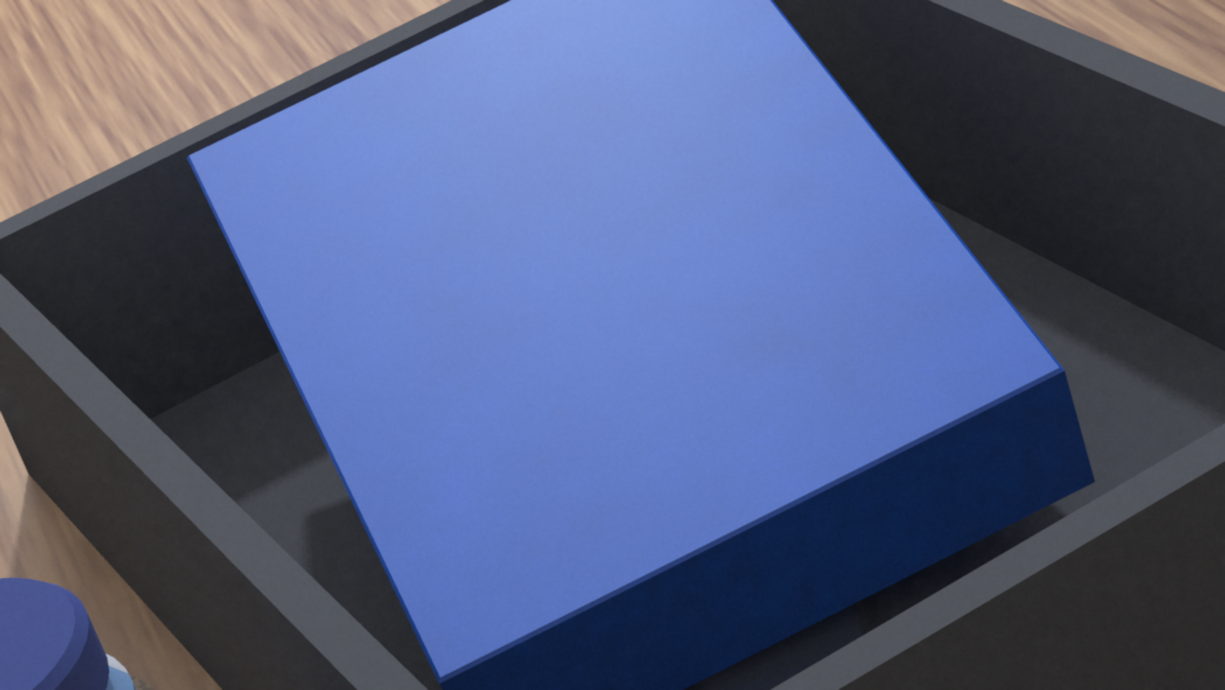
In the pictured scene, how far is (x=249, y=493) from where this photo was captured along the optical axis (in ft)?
2.940

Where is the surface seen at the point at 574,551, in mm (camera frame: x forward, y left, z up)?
(728, 9, -46)

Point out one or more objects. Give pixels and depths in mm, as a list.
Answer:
- box (633, 340): 772 mm

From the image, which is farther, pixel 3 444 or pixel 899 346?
pixel 3 444

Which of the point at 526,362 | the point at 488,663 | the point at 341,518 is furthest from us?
the point at 341,518

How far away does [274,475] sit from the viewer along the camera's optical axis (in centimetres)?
90.1

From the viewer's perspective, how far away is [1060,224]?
2.836 ft

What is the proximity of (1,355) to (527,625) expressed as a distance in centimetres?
23.1

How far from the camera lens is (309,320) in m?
0.812

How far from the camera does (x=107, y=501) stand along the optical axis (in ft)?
2.761

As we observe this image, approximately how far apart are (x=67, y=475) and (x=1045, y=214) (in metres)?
0.272

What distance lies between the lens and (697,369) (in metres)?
0.759

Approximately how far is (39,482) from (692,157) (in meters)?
0.237

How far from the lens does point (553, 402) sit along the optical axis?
0.765m

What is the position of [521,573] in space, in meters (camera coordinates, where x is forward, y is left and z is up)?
(0.728, 0.020, -0.051)

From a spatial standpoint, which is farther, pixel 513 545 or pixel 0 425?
pixel 0 425

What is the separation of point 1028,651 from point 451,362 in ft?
0.648

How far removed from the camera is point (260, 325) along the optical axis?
957mm
